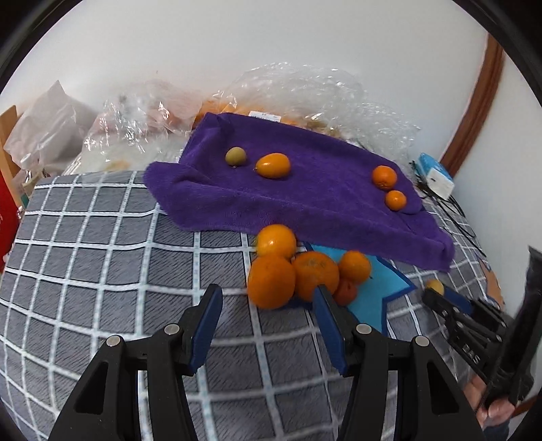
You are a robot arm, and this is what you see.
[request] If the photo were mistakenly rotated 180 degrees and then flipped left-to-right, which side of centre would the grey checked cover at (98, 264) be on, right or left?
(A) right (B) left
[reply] B
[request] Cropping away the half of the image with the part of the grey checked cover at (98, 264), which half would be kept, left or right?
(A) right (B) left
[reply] A
